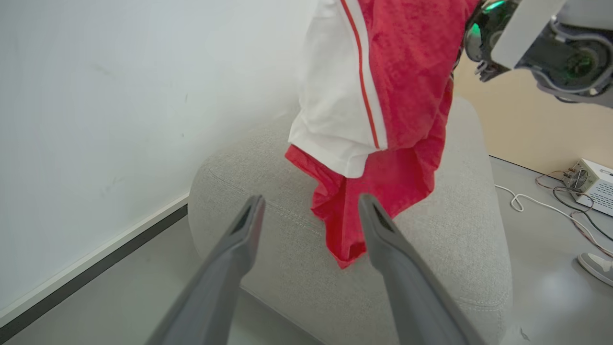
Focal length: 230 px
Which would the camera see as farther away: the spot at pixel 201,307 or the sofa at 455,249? sofa at 455,249
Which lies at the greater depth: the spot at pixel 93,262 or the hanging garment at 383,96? spot at pixel 93,262
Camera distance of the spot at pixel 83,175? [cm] 44.6
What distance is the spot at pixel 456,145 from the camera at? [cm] 54.1
